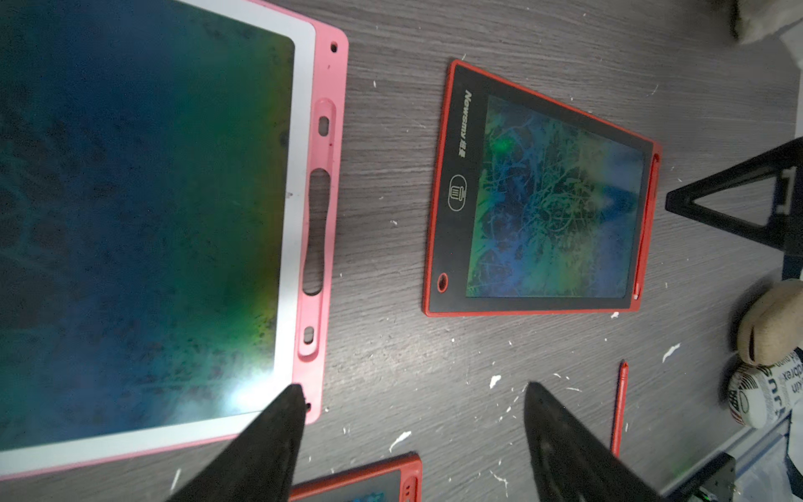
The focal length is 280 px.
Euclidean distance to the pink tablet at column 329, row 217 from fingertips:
8.8 cm
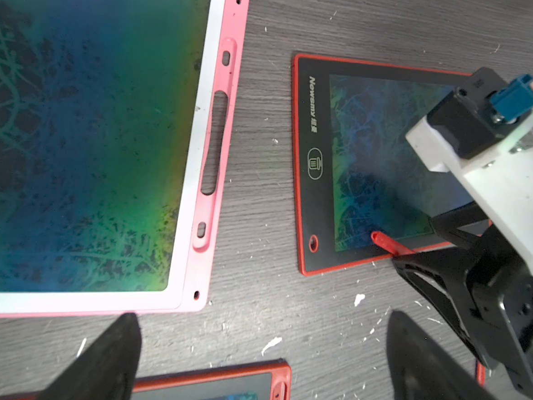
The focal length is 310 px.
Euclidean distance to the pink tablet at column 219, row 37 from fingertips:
15.5 cm
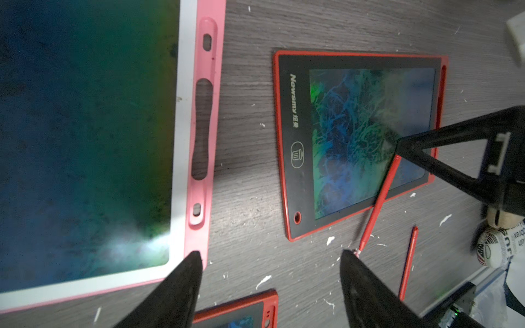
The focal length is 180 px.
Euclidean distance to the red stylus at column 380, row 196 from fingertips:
15.9 cm
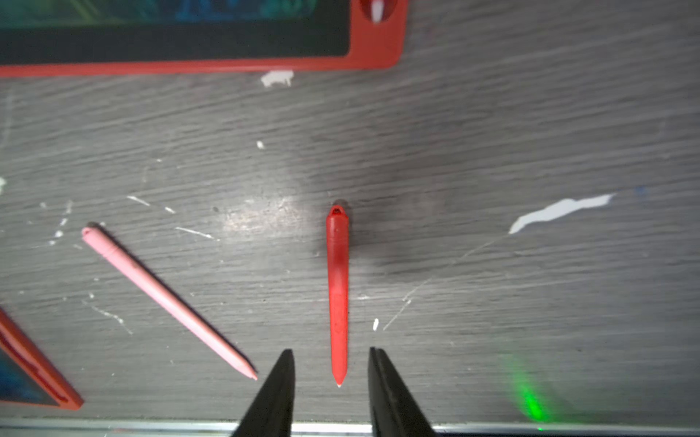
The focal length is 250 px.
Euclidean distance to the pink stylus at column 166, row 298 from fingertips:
10.1 cm
